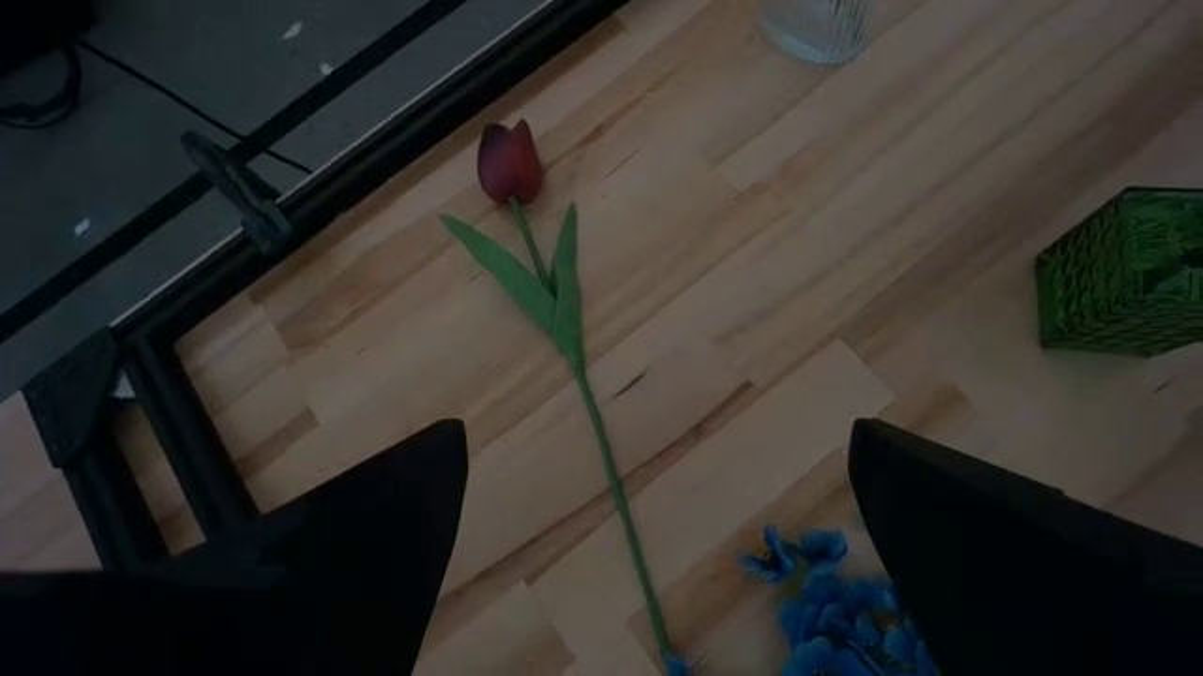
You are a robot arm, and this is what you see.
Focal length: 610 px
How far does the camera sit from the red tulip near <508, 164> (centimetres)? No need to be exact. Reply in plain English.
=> Along the camera's viewing axis, the red tulip near <508, 164> is 34 centimetres out.
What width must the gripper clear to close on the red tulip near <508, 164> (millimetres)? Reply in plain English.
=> The breadth of the red tulip near <508, 164> is about 34 millimetres.
